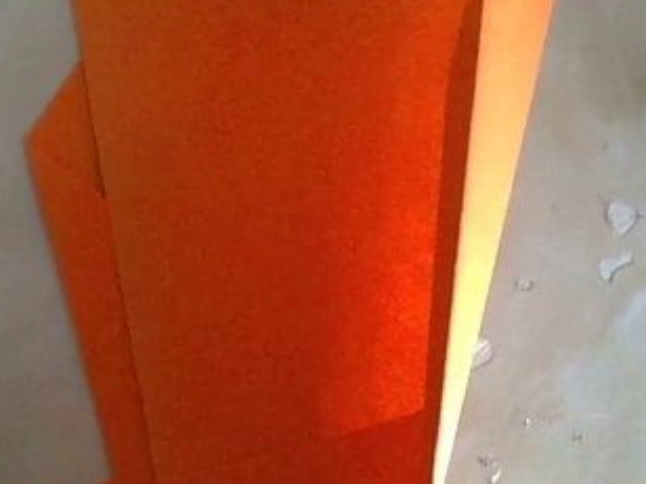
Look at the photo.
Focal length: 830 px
1. the camera and the spot at column 345, row 422 less than 21 cm apart?
Yep
2. the camera and the spot at column 181, row 145 less than 25 cm apart?
Yep
3. the camera and the spot at column 592, row 183 less than 10 cm apart?
Nope
4. the camera and the spot at column 300, row 283 less than 7 cm apart?
Nope
5. the camera and the spot at column 347, row 336 less than 20 cm apart?
Yep
6. the camera and the spot at column 502, row 223 less than 30 cm apart?
Yep
7. Camera distance of the spot at column 552, row 386, in cm?
13.8 cm
8. Between the spot at column 181, row 145 and the spot at column 300, row 283, how far is it, in cm?
2.3 cm
